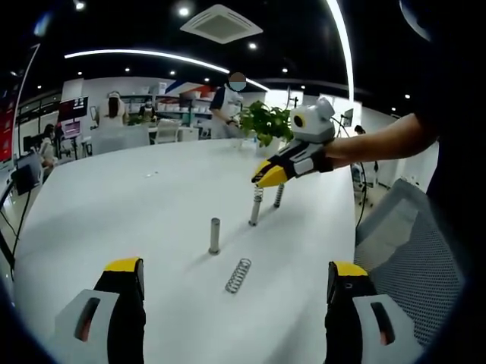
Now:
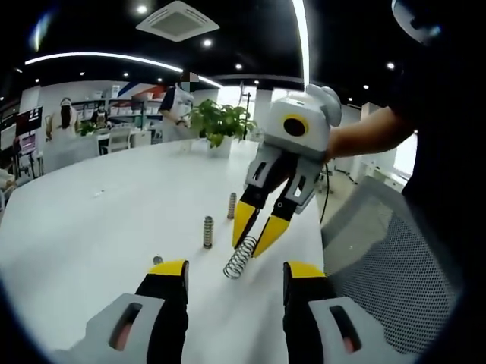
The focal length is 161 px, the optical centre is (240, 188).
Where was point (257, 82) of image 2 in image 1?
[303, 87]
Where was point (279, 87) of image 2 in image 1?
[325, 93]
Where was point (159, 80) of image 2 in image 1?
[206, 79]
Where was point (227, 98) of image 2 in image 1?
[274, 101]
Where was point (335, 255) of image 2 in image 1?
[364, 252]
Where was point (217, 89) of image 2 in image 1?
[264, 92]
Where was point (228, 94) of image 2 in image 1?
[276, 97]
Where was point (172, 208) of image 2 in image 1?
[224, 193]
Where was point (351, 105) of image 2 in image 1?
[394, 115]
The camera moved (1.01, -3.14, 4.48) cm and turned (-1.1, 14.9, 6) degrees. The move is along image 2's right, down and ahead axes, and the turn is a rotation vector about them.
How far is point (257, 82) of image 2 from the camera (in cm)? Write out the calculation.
Match in image 1: (303, 87)
Lens distortion: too large to triangulate
Estimated depth ≈ 464.9 cm
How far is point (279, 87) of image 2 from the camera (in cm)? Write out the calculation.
Match in image 1: (325, 93)
Lens distortion: too large to triangulate
Estimated depth ≈ 458.6 cm
